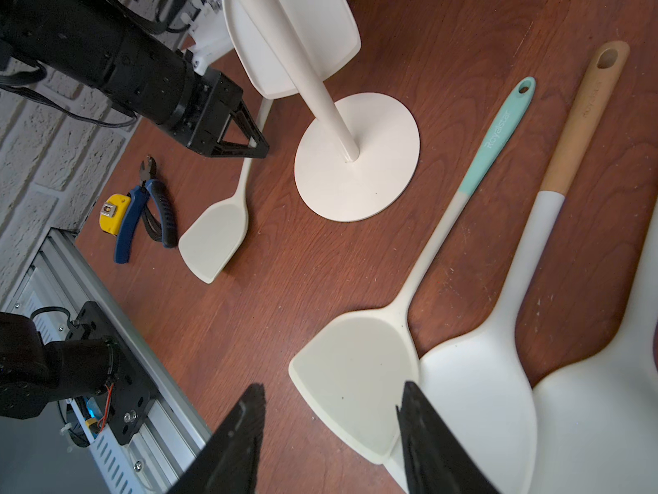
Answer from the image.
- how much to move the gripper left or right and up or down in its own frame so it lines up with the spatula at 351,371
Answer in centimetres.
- right by 1.3 cm and down by 10.1 cm
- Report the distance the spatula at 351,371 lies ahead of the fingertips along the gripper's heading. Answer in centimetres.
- 9.7 cm
